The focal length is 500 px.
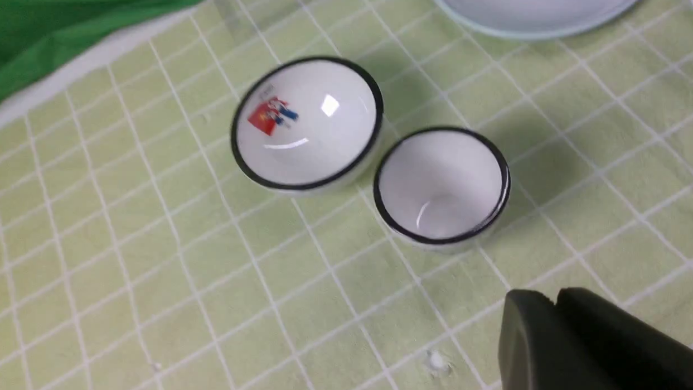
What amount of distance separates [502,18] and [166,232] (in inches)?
12.75

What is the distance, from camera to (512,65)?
399mm

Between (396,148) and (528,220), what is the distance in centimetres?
11.2

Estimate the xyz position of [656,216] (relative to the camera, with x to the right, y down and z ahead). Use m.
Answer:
(0.202, 0.014, 0.328)

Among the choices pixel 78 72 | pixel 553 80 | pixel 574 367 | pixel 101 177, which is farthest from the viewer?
pixel 78 72

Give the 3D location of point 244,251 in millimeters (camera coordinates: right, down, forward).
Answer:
(-78, 43, 388)

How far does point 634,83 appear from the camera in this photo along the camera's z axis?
0.369 metres

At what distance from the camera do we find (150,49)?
1.638 feet

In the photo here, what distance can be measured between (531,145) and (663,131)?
87mm

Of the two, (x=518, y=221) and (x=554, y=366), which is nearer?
(x=554, y=366)

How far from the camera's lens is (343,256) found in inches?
14.45

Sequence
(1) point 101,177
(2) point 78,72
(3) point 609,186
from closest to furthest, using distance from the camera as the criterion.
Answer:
(3) point 609,186 → (1) point 101,177 → (2) point 78,72

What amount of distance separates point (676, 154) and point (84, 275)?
453mm

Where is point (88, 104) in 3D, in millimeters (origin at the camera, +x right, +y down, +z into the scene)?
(-249, -88, 491)

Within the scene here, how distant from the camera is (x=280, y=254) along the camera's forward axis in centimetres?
37.9

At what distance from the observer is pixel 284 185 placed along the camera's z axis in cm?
34.6

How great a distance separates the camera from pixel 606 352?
0.091m

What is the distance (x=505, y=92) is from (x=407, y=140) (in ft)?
0.420

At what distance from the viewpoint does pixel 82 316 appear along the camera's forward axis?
39.8 centimetres

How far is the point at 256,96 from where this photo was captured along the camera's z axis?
383mm

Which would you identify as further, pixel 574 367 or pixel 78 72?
pixel 78 72

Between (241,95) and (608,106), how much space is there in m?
0.297

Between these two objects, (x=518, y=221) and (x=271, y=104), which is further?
(x=271, y=104)
